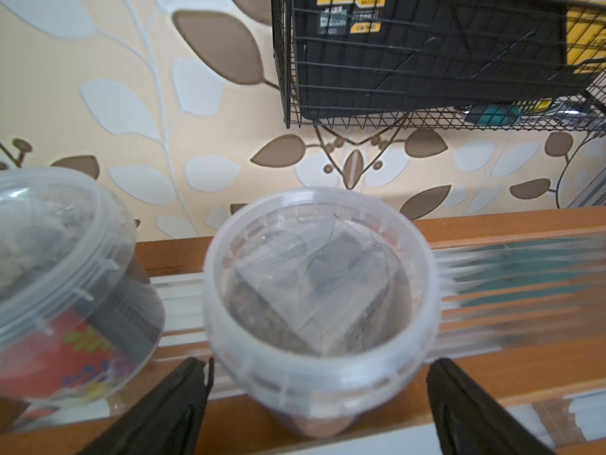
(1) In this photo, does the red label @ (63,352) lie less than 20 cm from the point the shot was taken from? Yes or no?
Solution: yes
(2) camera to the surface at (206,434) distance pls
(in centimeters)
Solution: It's 9.9 cm away.
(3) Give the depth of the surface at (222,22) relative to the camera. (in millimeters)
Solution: 281 mm from the camera.
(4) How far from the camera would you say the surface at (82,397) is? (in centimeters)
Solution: Approximately 10.4 cm.
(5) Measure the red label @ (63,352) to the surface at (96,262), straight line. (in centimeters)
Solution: About 2.9 cm, straight-line.
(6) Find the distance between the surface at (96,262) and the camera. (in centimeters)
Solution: Roughly 8.2 cm from the viewpoint.
